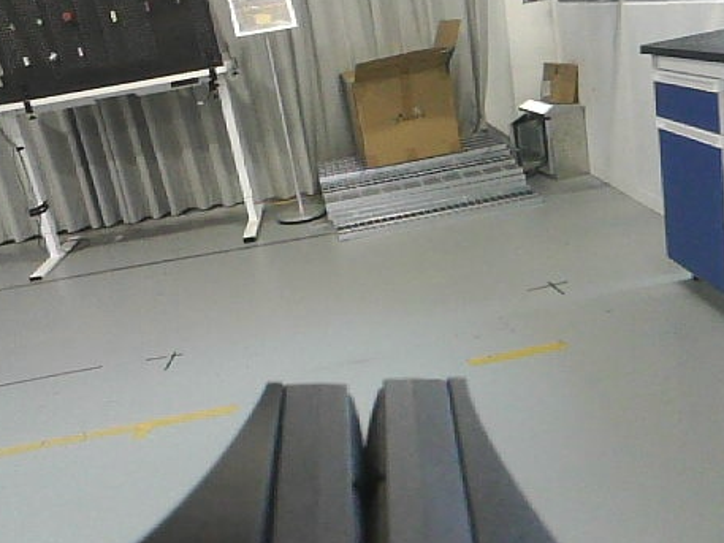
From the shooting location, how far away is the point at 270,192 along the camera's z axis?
14.594 ft

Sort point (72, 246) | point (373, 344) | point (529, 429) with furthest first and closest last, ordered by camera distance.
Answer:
1. point (72, 246)
2. point (373, 344)
3. point (529, 429)

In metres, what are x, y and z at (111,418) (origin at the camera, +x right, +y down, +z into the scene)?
(-0.717, 0.422, 2.280)

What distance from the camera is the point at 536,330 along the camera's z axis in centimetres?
236.1

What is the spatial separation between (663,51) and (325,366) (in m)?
1.324

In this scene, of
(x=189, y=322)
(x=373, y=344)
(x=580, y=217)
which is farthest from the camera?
(x=580, y=217)

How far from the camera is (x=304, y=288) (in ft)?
9.941

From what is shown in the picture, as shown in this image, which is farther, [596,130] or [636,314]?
[596,130]

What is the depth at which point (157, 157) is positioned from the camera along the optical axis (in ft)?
14.147

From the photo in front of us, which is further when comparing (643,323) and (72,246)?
(72,246)

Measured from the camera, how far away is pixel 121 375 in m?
2.540

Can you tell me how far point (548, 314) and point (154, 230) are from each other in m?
2.567

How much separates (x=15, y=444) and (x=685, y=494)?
1.737 metres

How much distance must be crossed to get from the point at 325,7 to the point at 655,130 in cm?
198.4

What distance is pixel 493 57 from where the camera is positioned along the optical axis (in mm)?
4326

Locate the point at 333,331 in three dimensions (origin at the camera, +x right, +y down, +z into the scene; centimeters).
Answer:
(-9.3, 19.8, 259.7)

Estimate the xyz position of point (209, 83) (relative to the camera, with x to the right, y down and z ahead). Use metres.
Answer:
(-0.724, -0.900, 3.700)

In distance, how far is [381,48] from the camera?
14.154 ft

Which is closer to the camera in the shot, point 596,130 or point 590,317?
point 590,317

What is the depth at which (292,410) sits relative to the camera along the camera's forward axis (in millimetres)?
108

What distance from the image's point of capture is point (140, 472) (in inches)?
77.84

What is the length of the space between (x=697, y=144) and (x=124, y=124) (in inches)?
121.88

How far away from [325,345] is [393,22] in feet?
7.964
